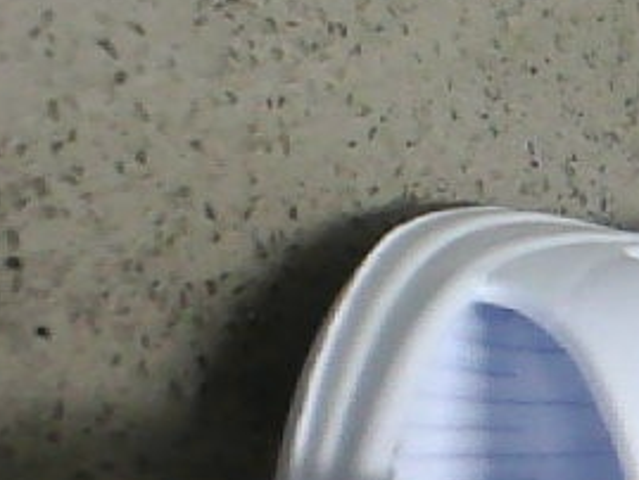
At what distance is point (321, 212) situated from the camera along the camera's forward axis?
6.94 inches

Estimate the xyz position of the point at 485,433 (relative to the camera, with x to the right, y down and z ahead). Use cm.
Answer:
(2.2, 2.6, 15.7)

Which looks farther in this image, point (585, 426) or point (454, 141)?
point (454, 141)

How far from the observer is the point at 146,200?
0.156 metres

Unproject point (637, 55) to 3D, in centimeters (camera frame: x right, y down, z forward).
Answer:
(6.5, -3.8, 24.0)

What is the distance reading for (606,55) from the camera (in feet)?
0.762

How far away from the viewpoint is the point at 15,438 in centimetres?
13.9

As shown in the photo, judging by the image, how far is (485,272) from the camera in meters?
0.160

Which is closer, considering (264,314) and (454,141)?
(264,314)

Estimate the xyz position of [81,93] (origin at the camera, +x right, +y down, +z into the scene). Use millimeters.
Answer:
(-31, -19, 152)

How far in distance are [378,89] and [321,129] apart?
1.5 cm

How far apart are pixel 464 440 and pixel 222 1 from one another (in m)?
0.071

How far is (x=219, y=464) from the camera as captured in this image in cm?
15.7

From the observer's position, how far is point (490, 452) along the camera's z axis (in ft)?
0.515

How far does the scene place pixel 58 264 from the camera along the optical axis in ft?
0.480

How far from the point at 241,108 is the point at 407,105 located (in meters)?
0.035

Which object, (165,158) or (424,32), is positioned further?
(424,32)

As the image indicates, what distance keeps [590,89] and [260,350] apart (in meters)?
0.098

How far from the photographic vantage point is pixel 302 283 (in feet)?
0.563

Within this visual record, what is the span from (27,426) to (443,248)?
0.062 metres
